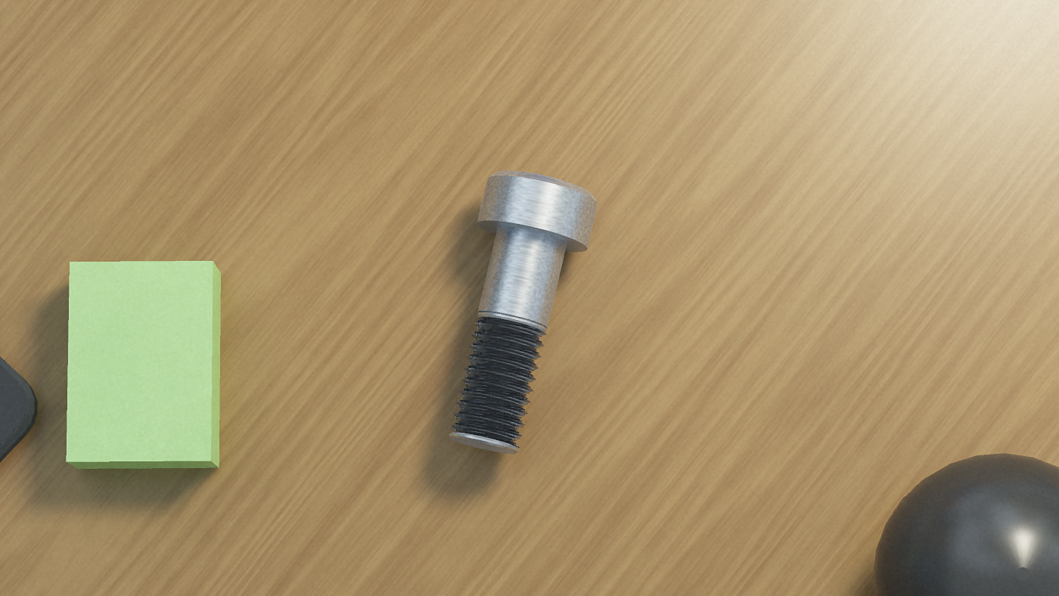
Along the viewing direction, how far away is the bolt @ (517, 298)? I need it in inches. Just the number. 30.5
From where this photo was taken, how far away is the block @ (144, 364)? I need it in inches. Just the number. 30.6
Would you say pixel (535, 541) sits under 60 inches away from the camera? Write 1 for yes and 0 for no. 1
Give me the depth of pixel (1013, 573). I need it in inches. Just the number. 28.4
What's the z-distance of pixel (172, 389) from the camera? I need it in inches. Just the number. 30.5
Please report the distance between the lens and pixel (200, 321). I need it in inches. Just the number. 30.6
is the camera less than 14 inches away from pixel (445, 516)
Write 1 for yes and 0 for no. 0
